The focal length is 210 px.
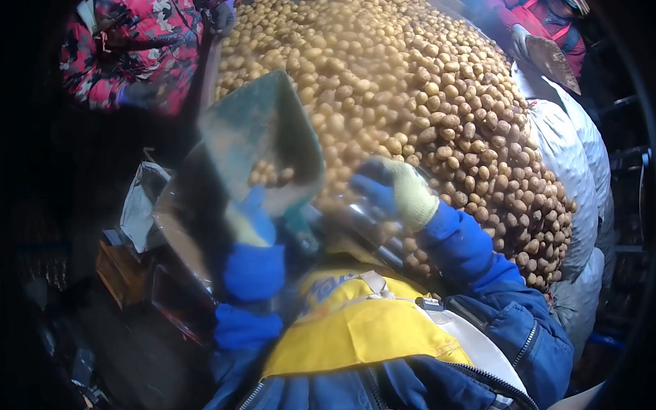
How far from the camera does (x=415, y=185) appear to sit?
0.28m

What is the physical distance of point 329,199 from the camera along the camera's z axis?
1.426 ft

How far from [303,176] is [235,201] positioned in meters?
0.13

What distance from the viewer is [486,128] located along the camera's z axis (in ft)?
1.12

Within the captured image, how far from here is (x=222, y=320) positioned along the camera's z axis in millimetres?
277

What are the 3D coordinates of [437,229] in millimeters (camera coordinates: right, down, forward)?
(151, 34, 265)

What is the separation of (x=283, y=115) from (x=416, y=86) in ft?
1.04

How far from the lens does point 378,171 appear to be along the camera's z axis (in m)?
0.30

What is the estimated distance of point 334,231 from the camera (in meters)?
0.44

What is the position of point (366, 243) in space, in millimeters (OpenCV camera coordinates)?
(80, 81, 440)

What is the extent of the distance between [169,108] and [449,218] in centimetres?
82.4

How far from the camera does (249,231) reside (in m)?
0.33

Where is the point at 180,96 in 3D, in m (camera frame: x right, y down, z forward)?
(-0.504, -0.367, 0.521)

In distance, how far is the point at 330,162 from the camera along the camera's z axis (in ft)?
1.41

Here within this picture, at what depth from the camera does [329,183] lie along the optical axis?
1.428ft
